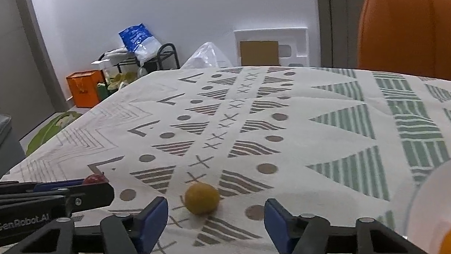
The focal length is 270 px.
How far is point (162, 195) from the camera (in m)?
0.246
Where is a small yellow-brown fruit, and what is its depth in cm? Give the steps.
Pixel: (202, 198)
Edge pixels: (185, 194), (217, 205)
Size in the image = √((217 − 185)² + (205 − 194)²) = 34 px
Real size ≈ 2.8 cm
Depth = focal length × real size / size in the image = 270 × 2.8 / 34 = 22.2 cm
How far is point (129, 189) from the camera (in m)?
0.258
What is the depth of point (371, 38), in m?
0.500
